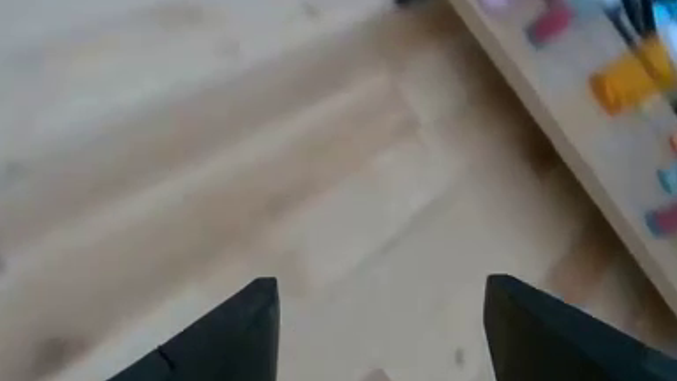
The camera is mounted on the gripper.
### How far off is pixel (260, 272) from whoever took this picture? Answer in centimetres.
It's 27.3 centimetres away.

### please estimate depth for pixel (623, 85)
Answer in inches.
About 17.5 inches from the camera.

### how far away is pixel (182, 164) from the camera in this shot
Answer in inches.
10.7 inches, roughly.

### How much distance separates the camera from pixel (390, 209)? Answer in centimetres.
Depth: 34.0 centimetres.

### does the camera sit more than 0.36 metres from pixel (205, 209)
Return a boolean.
false

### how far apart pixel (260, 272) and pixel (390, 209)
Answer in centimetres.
Close to 10.0 centimetres.

